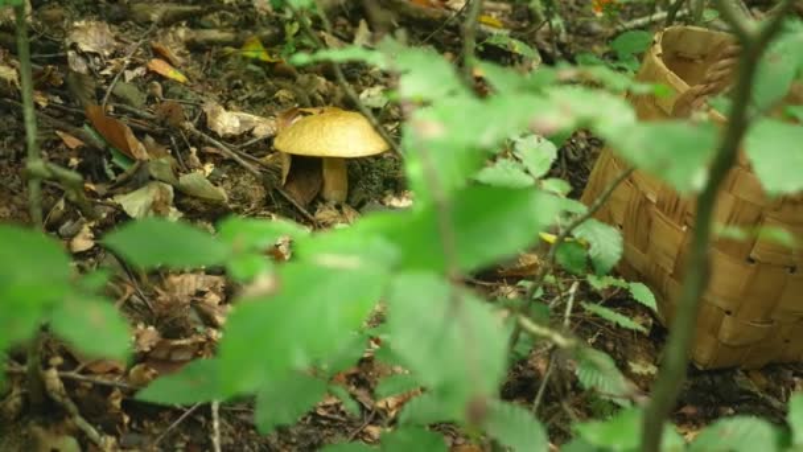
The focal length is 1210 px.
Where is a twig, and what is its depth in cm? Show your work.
Pixel: (556, 245)
Opposite edges: (509, 348), (630, 167)
Size in the image = √((630 − 509)² + (348 − 167)²) = 218 px
Actual size ≈ 13.5 cm
Depth = focal length × actual size ÷ size in the image = 1210 × 13.5 ÷ 218 = 74.9 cm
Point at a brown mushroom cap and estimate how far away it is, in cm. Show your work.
Pixel: (330, 136)
Opposite edges: (274, 139), (381, 136)
Size in the image = √((381 − 274)² + (139 − 136)²) = 107 px
Actual size ≈ 9.3 cm
Depth = focal length × actual size ÷ size in the image = 1210 × 9.3 ÷ 107 = 105.2 cm
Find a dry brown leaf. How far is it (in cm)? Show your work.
Pixel: (116, 132)
Opposite edges: (86, 107), (147, 159)
Size in the image = √((147 − 86)² + (159 − 107)²) = 80 px
Actual size ≈ 6.7 cm
Depth = focal length × actual size ÷ size in the image = 1210 × 6.7 ÷ 80 = 101.3 cm
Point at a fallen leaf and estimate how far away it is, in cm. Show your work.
Pixel: (237, 122)
Opposite edges: (206, 116), (275, 130)
Size in the image = √((275 − 206)² + (130 − 116)²) = 70 px
Actual size ≈ 6.5 cm
Depth = focal length × actual size ÷ size in the image = 1210 × 6.5 ÷ 70 = 112.4 cm
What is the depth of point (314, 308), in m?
0.526
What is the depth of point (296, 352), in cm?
52.4
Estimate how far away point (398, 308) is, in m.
0.527
